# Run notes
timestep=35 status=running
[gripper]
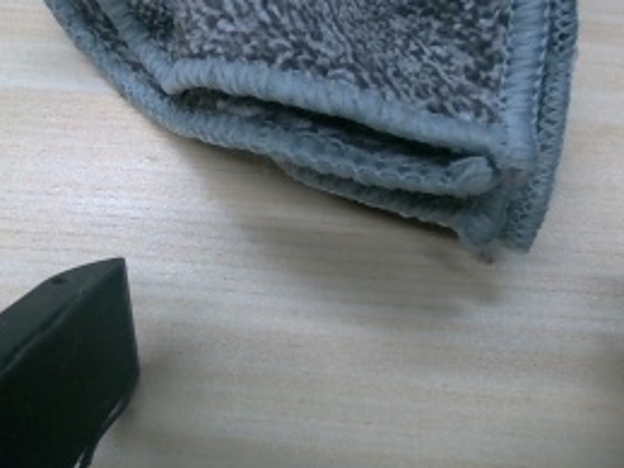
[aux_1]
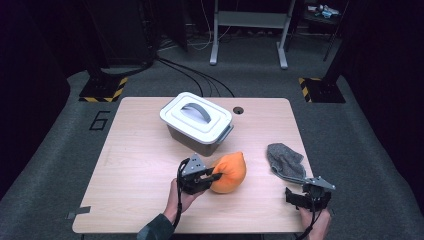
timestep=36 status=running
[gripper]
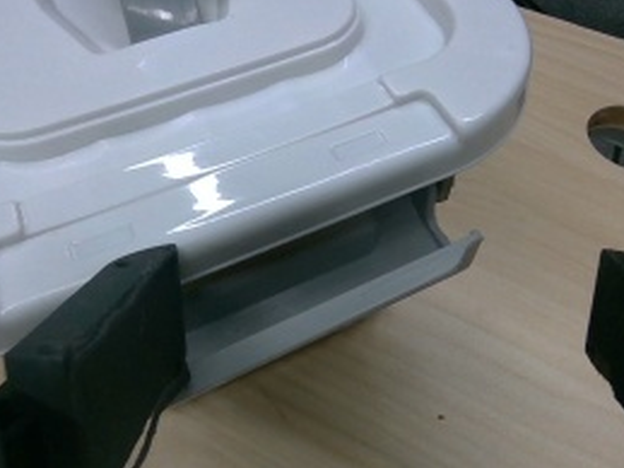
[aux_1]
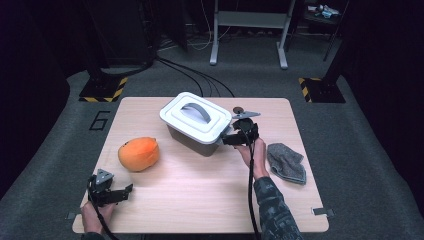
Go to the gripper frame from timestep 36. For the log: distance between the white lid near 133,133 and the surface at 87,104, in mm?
12 mm

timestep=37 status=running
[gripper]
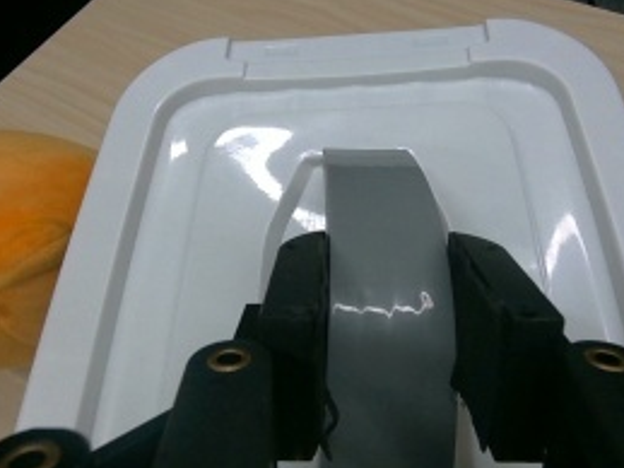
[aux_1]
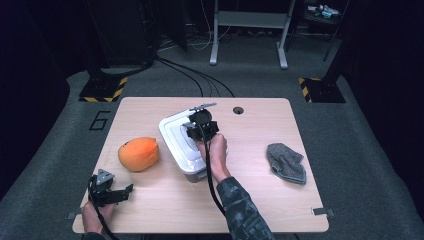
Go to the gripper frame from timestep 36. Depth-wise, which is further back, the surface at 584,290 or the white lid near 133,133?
the surface at 584,290

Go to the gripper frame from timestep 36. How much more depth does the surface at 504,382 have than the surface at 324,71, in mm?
83 mm

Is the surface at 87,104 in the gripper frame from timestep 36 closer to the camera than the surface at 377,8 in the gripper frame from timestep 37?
yes

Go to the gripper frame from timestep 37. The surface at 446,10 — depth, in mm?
380 mm

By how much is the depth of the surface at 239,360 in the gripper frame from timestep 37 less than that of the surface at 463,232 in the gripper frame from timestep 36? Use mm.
177 mm

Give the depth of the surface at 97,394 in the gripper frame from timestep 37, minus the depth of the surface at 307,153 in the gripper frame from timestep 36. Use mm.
51 mm

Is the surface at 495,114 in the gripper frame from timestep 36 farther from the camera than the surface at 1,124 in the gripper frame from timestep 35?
no

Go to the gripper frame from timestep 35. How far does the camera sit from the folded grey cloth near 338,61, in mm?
85 mm

